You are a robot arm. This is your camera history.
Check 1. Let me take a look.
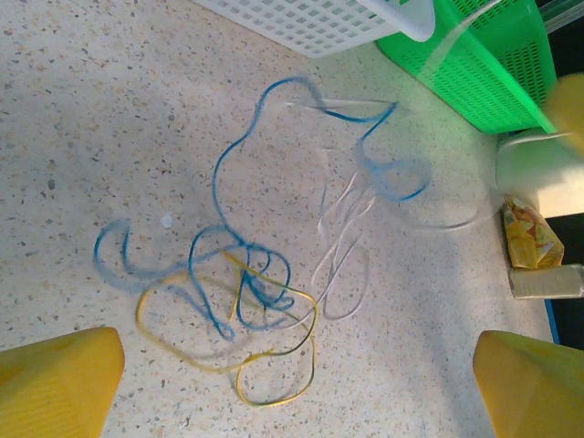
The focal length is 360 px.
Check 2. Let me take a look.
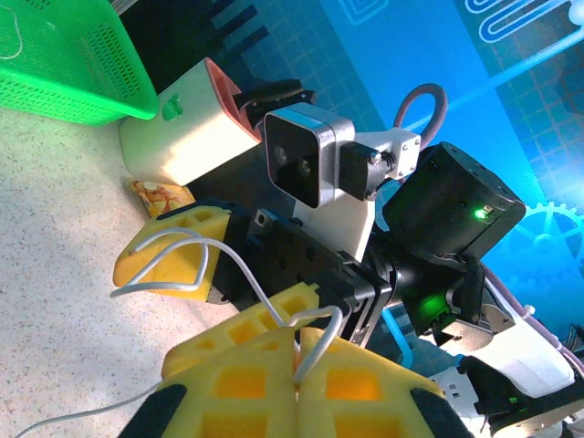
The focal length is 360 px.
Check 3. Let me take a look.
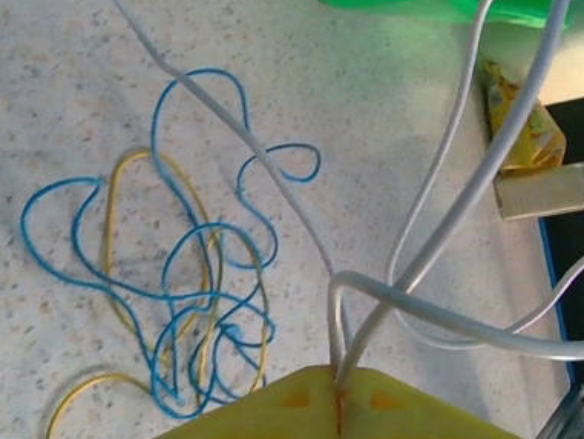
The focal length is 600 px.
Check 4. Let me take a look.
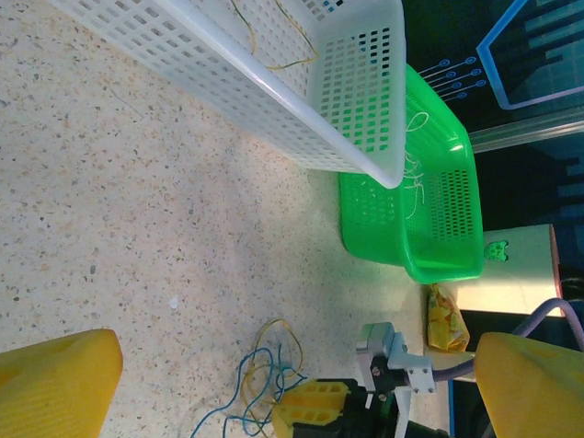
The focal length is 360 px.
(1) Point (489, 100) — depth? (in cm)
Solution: ~72.5 centimeters
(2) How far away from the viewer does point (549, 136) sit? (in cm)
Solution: ~75.3 centimeters
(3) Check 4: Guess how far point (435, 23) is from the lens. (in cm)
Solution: ~55.6 centimeters
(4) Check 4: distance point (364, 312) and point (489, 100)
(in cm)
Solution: ~53.6 centimeters
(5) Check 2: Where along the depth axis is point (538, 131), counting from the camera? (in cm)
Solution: ~61.4 centimeters
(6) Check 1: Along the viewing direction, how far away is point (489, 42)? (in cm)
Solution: ~61.0 centimeters
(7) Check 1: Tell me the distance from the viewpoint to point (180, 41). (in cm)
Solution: ~25.5 centimeters
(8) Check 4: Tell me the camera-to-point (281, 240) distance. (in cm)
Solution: ~36.6 centimeters
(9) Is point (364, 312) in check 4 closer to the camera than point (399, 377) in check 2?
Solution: No
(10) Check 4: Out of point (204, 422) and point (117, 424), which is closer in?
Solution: Point (117, 424)
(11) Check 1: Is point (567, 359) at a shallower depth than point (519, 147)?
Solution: Yes
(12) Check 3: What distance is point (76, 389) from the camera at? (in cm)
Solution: ~21.0 centimeters
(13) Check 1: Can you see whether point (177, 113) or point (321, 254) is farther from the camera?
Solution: Point (321, 254)
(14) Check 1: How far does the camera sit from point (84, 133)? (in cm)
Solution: ~20.2 centimeters
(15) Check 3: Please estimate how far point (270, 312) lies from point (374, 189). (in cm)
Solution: ~13.4 centimeters
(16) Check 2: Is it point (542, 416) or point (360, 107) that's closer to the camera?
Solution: Point (542, 416)
